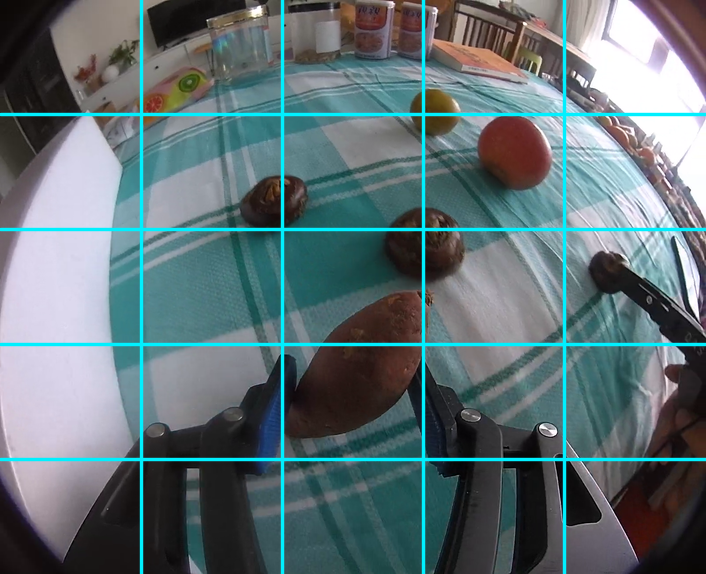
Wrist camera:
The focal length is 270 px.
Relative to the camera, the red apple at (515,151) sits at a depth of 16.0 centimeters.
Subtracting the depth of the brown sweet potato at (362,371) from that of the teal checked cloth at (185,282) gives 6.4 centimeters.
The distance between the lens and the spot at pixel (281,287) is 15.6 centimeters.
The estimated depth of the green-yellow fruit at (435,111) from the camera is 20.0 centimeters.
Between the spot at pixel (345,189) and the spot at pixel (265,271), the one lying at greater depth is the spot at pixel (345,189).
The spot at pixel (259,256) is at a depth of 16.6 centimeters.
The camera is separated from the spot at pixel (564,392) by 12.7 centimeters.
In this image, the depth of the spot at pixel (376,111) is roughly 24.6 centimeters.
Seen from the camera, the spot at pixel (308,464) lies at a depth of 11.6 centimeters.
